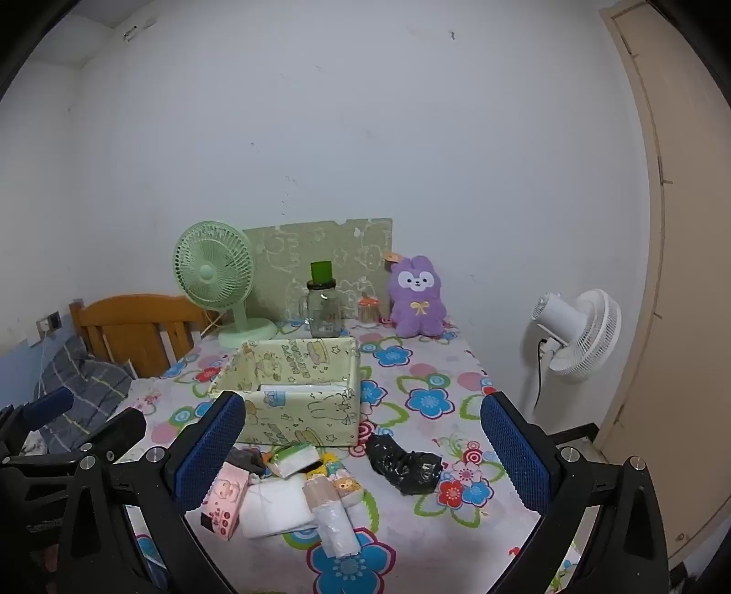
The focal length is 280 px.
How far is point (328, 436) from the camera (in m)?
0.341
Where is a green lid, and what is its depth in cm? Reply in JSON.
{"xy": [320, 269], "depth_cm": 65.3}
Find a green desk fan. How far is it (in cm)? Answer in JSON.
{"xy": [214, 267], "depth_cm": 55.1}
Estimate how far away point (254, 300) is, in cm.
82.3
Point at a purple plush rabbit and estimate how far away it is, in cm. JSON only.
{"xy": [415, 285], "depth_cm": 68.6}
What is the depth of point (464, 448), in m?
0.332
